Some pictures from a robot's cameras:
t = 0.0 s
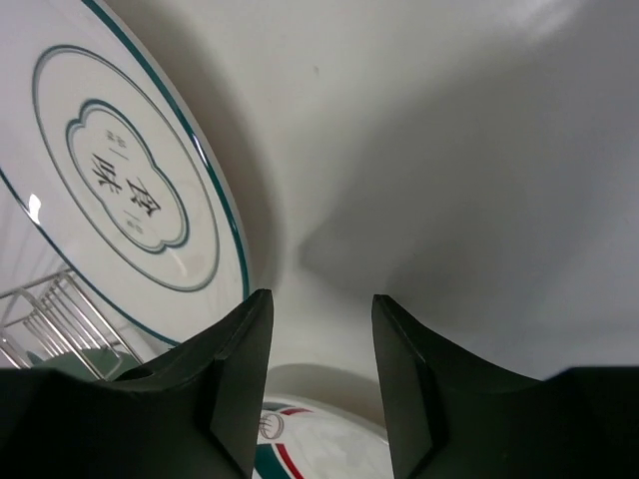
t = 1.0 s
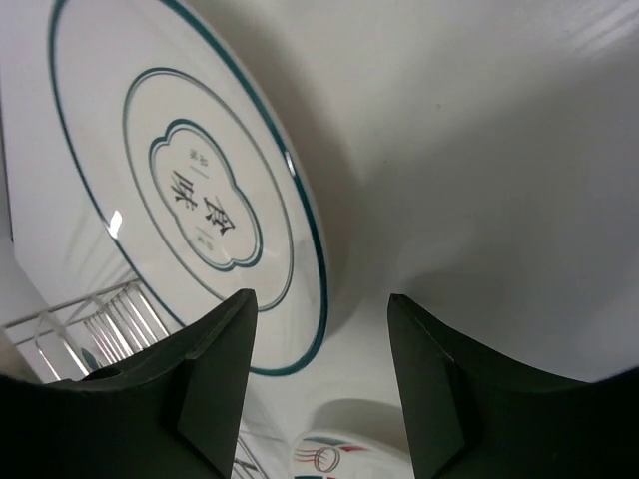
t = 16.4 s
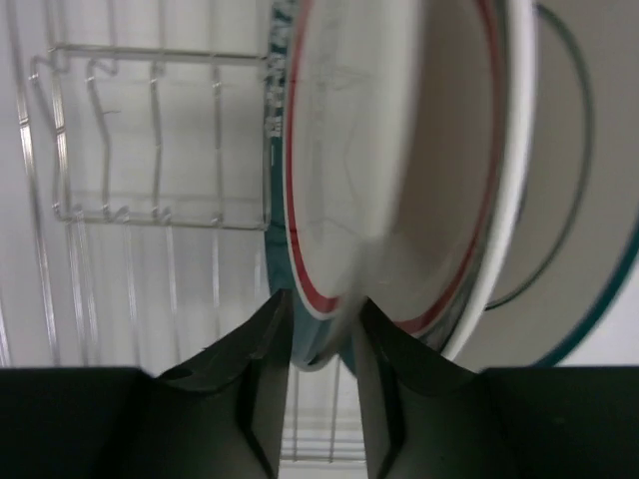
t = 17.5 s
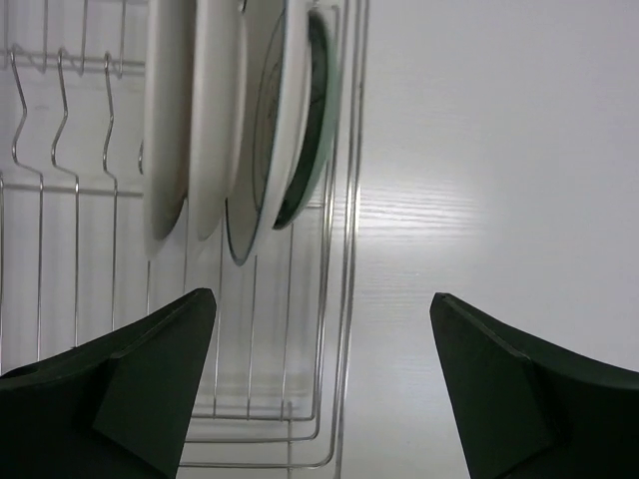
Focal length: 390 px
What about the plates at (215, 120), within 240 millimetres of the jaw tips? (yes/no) yes
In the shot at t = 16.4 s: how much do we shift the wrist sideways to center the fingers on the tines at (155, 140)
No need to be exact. left 117 millimetres
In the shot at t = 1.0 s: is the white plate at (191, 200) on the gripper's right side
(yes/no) no
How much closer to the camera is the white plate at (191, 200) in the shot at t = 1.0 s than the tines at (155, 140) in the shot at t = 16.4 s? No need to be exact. 61 millimetres
